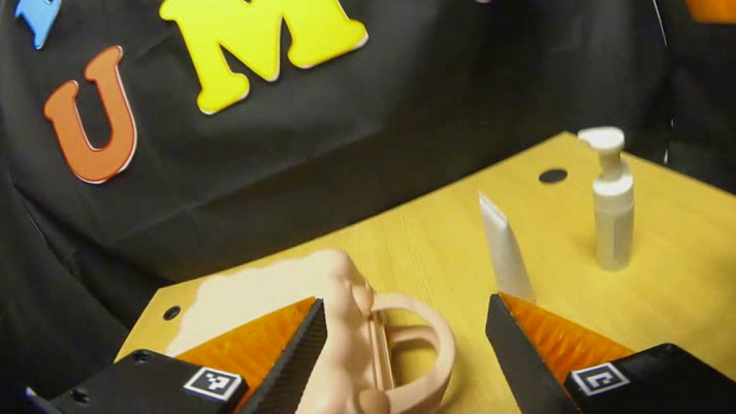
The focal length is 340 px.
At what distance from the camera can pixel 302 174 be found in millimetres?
596

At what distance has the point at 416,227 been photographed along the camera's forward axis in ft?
1.810

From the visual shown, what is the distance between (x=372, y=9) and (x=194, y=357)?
56.2 cm

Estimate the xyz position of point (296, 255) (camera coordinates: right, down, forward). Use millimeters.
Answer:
(-145, 114, 650)

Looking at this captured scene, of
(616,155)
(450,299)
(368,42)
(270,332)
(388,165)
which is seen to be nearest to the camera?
(270,332)

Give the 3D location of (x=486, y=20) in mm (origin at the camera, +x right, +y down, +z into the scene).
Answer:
(202, -368, 457)

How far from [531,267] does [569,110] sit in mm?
417

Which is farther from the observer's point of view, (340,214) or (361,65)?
(340,214)

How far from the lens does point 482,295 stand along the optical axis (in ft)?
1.190

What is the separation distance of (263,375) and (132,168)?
69.1 cm

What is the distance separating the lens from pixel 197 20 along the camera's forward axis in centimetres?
44.6

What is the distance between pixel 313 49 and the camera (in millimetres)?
482

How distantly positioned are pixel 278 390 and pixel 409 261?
1.341 feet

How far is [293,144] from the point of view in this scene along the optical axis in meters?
0.563

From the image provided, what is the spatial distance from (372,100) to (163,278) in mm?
720

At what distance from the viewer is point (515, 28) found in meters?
0.462

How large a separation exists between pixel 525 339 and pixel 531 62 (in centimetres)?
59.0

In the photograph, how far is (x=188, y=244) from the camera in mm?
663

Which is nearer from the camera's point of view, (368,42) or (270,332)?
(270,332)

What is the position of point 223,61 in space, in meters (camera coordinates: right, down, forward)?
(-0.267, -0.277, 0.486)

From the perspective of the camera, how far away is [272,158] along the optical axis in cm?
57.4

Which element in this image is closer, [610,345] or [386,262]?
[610,345]

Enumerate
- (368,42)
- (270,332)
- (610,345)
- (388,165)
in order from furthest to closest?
(388,165)
(368,42)
(270,332)
(610,345)
